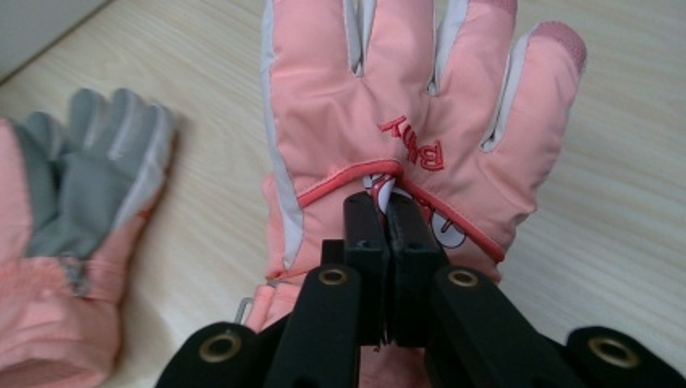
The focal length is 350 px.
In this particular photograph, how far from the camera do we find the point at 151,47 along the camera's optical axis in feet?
1.09

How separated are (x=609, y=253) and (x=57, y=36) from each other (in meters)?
0.50

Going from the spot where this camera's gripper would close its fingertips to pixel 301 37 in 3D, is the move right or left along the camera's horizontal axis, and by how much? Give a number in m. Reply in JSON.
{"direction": "left", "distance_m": 0.021}

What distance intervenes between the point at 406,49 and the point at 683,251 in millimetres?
190

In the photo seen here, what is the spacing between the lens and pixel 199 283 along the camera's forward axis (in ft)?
0.72

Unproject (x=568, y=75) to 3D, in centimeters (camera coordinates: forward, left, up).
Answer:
(10.8, -7.0, 3.7)

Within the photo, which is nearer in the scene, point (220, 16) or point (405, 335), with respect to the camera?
point (405, 335)

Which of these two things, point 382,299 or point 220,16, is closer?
point 382,299

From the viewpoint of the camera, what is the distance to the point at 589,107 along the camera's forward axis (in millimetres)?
226

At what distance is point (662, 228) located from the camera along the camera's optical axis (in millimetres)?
189

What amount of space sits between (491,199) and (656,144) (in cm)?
17.4

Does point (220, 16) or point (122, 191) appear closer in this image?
point (122, 191)

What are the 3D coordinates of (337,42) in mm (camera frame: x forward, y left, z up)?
(107, 2, 46)

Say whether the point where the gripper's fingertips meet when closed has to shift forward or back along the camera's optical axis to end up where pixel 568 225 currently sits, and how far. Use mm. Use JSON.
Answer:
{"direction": "forward", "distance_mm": 84}

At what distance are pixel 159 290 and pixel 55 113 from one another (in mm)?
215

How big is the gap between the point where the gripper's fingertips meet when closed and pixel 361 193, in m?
0.01

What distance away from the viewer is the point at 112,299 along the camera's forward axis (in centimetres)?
21.0

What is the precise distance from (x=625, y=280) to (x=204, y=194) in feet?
0.84

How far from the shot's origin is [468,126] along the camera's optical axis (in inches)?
4.40

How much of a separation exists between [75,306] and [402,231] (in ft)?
0.67

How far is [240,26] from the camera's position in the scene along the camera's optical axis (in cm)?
32.2

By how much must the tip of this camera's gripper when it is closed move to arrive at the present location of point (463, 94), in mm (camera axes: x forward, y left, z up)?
(1, -30, 39)

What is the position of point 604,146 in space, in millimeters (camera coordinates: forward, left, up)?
(213, -160, 29)

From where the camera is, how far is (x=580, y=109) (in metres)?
0.23

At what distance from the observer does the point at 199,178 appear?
25.6cm

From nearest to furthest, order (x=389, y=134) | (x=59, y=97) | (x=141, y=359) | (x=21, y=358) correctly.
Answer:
(x=389, y=134), (x=21, y=358), (x=141, y=359), (x=59, y=97)

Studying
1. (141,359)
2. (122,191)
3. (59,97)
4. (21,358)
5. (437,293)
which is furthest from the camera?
(59,97)
